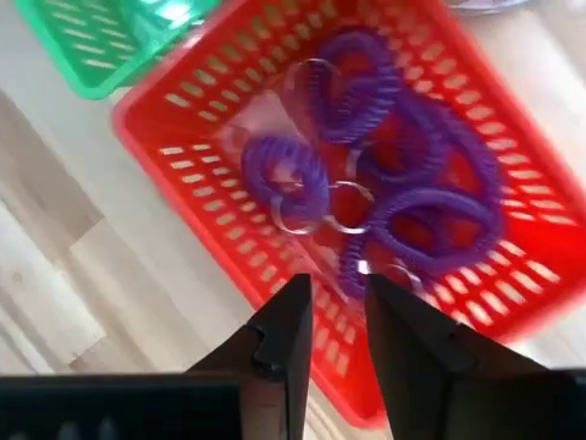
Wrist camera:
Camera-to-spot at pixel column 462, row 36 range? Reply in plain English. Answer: Maybe 12.8cm.
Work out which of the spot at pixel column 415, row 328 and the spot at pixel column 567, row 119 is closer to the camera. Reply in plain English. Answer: The spot at pixel column 415, row 328.
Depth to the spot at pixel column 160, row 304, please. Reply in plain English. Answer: I'd say 23.5cm.
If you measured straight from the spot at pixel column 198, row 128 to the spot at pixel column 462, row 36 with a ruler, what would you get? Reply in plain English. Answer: Best guess: 11.5cm.
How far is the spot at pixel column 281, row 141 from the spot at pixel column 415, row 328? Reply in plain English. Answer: About 13.0cm apart.
